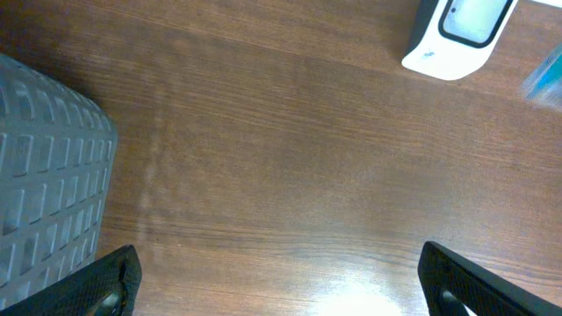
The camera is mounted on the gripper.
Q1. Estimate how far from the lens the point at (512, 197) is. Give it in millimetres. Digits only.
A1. 426

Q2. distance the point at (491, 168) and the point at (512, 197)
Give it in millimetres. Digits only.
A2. 56

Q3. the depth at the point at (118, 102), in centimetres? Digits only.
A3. 36.8

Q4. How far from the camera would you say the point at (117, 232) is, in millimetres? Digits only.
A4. 373

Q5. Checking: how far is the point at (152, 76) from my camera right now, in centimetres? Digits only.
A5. 37.1

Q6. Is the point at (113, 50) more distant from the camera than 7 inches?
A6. Yes

